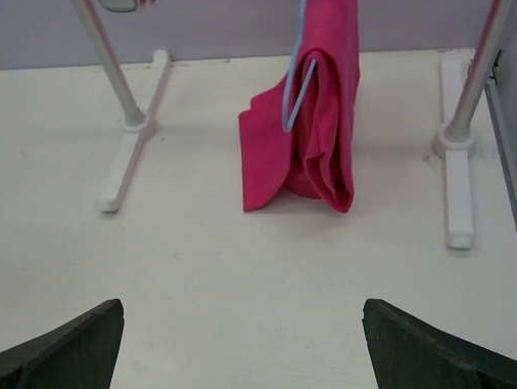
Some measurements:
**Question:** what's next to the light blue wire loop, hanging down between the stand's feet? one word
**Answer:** Cloth

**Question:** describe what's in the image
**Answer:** A bright pink cloth hangs down to a white surface between the two feet of a stand, with a light blue wire loop against it and dark gripper fingers at the bottom corners.

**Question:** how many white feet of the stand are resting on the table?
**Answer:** two feet

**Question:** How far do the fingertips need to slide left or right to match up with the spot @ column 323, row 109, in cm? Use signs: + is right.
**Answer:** +8.5

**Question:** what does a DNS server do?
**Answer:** It translates domain names into IP addresses so computers can find each other on a network.

